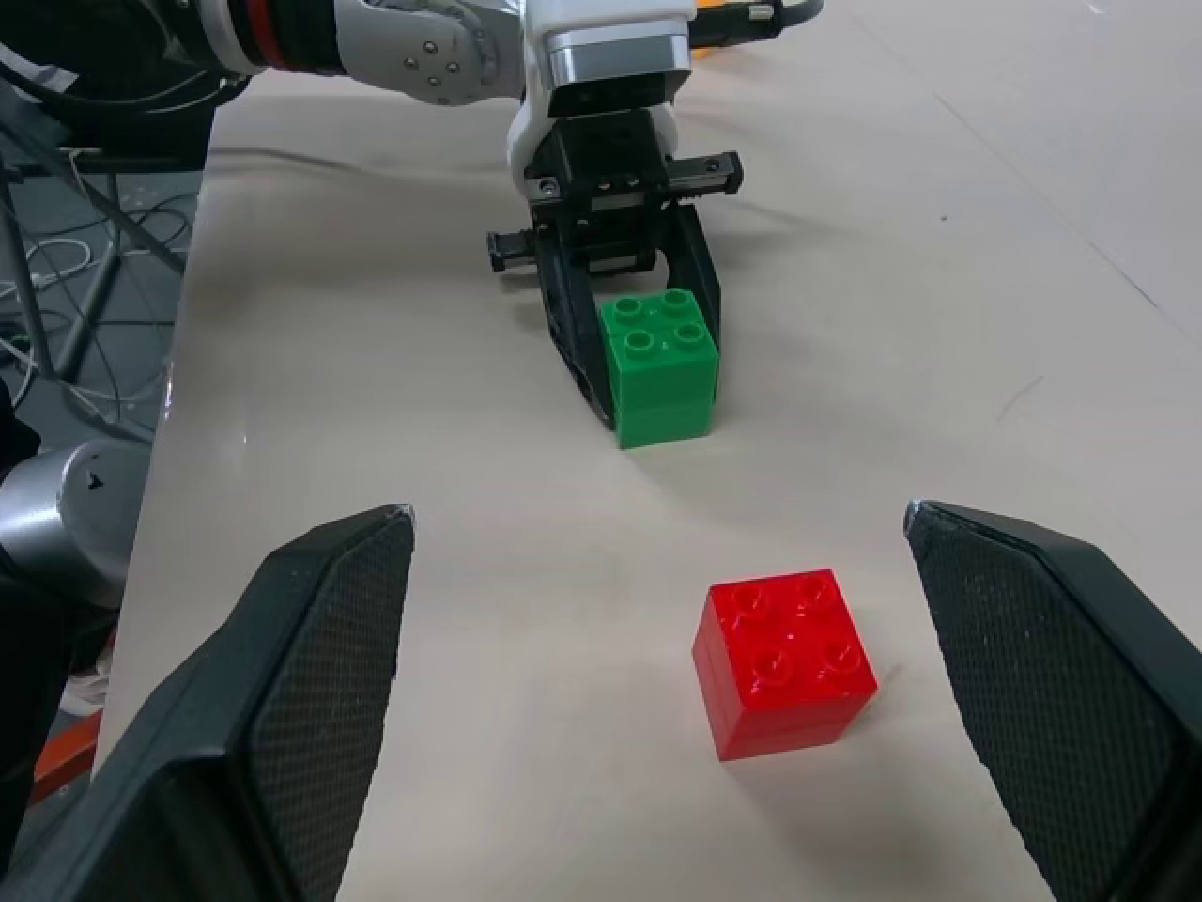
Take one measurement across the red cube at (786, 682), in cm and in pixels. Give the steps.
True span ≈ 4.2 cm
Edges: (768, 578), (798, 747)
Span in pixels = √((798 - 768)² + (747 - 578)²) = 172 px
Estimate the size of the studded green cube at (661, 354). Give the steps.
True span ≈ 4.7 cm
Edges: (653, 296), (674, 439)
Span in pixels = √((674 - 653)² + (439 - 296)²) = 145 px
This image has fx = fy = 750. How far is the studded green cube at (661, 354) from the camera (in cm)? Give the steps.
Depth = focal length · true span / span in pixels = 750 · 4.7 / 145 = 24.3 cm
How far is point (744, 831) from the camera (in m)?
0.172
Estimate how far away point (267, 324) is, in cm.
28.2
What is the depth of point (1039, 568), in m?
0.074
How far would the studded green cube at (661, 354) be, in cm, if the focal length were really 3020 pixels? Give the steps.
Depth = focal length · true span / span in pixels = 3020 · 4.7 / 145 = 97.9 cm
